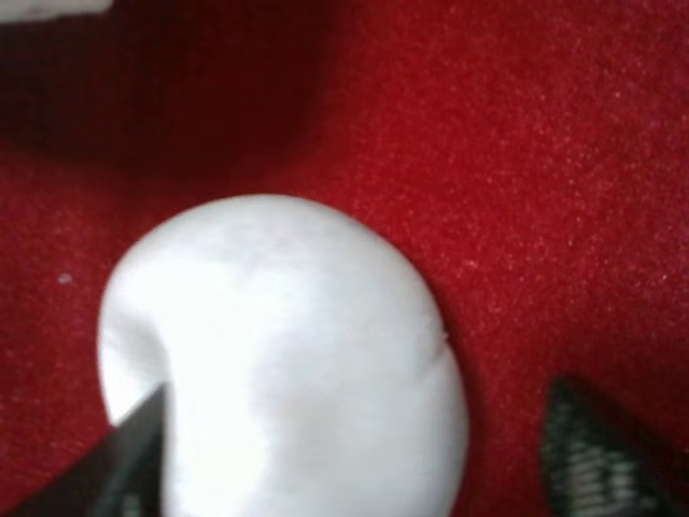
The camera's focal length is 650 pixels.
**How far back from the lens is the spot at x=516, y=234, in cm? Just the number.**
13.3

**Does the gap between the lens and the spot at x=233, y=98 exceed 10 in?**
no

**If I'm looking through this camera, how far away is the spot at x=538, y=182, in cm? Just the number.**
13.2

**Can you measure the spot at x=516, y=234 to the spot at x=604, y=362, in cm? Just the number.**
3.5

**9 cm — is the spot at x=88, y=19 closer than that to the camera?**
no

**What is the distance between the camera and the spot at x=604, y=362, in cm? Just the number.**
14.1

